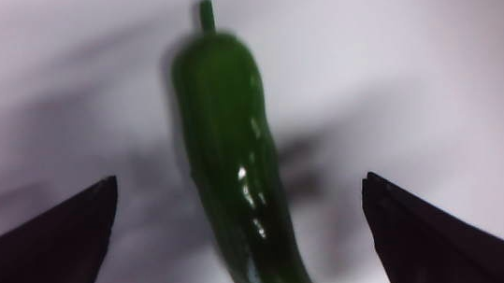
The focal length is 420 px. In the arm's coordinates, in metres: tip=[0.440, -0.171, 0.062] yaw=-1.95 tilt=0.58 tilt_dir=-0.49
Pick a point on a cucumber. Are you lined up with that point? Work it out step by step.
Cucumber: at (235, 176)
Going straight down, the gripper lands at: (238, 189)
Error right in the picture ≈ -0.001 m
Error up in the picture ≈ 0.004 m
Picture right, in the arm's axes = (cos(yaw), sin(yaw)) = (cos(-1.95), sin(-1.95)) = (-0.370, -0.929)
Picture up, in the arm's axes = (-sin(yaw), cos(yaw)) = (0.929, -0.370)
Move = error right × picture right + error up × picture up = -0.001 × (-0.370, -0.929) + 0.004 × (0.929, -0.370) = (0.004, -0.001) m
New position = tip + move = (0.440, -0.171) + (0.004, -0.001) = (0.444, -0.172) m
Distance to move = √(0.004² + (-0.001)²) = 0.004 m
Lined up (within 0.02 m)? 0.004 < 0.02, so yes
